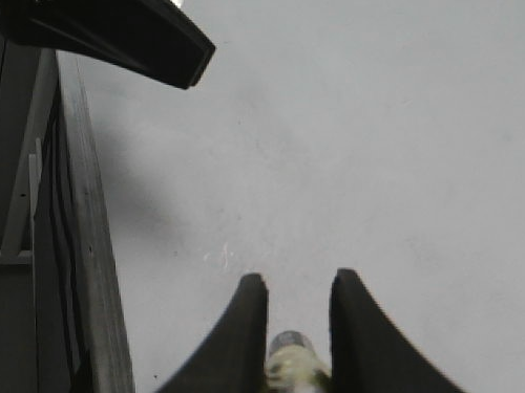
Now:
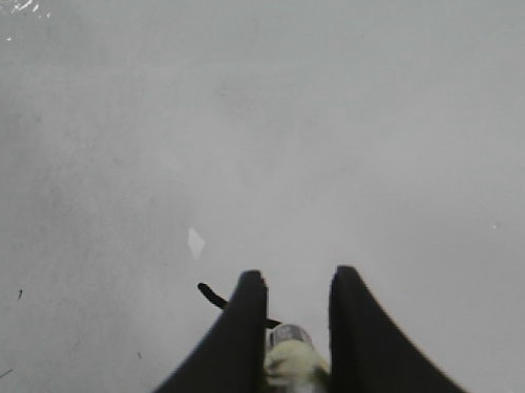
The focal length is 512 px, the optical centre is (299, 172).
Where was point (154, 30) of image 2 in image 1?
[365, 199]
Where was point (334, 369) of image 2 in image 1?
on the gripper
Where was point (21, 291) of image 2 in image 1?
out of view
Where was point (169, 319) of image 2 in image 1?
out of view
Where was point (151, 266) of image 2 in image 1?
out of view
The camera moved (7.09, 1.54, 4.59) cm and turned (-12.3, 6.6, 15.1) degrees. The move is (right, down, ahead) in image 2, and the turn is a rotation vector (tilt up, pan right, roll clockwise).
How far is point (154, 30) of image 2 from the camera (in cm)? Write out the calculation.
In image 1: (365, 199)
Lens distortion: small
With the camera's turn undone = (365, 199) rotated by (12.3, -6.6, -15.1) degrees = (297, 79)
Parallax in x = 297 - 154 = 143 px
Pixels from centre = 297 - 299 = -2 px
Depth = (focal length × move right - pixels from centre × move ahead) / parallax = (512 × 7.09 - (-2) × 4.59) / 143 = (3630.08 - (-9.18)) / 143 = 3639.26 / 143 = 25.4 cm
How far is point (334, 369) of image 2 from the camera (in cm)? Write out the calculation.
In image 1: it moves with the camera, so can't triangulate
Estimated depth ≈ 9.9 cm
